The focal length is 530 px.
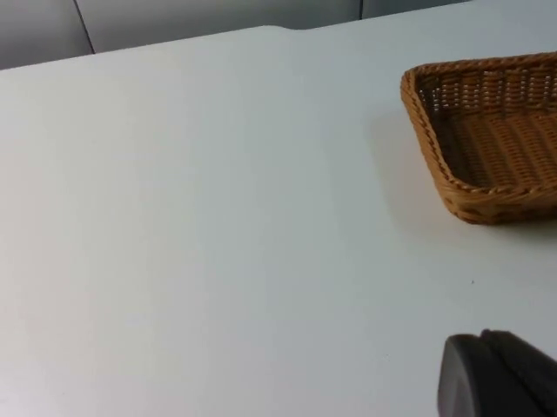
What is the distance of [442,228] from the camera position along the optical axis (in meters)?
0.507

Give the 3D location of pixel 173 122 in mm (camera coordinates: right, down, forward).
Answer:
(-127, -113, 626)

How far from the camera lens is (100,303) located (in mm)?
462

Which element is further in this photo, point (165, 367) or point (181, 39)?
point (181, 39)

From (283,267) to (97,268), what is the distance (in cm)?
16.8

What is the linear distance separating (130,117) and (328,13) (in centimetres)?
35.1

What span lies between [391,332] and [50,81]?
1.745 feet

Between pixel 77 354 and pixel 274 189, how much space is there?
0.239 meters

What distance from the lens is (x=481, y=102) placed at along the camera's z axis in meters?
0.585

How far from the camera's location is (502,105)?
1.930 ft

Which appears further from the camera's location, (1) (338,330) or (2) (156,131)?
(2) (156,131)

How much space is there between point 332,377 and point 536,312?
18.1cm

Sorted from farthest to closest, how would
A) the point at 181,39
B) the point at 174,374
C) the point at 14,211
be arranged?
the point at 181,39 → the point at 14,211 → the point at 174,374

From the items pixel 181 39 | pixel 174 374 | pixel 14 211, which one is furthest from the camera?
pixel 181 39

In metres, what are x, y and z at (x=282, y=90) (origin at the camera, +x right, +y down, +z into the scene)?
(0.001, -0.158, 0.662)

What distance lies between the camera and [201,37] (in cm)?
74.9

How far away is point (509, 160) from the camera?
549 millimetres

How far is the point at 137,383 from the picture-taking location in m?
0.413

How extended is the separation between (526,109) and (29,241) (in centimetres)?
53.4

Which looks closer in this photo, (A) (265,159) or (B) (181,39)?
(A) (265,159)

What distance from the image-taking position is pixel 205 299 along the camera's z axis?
46.2cm

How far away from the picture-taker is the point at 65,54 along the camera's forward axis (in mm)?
763

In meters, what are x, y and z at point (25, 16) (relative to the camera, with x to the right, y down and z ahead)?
(-0.338, -0.266, 0.711)
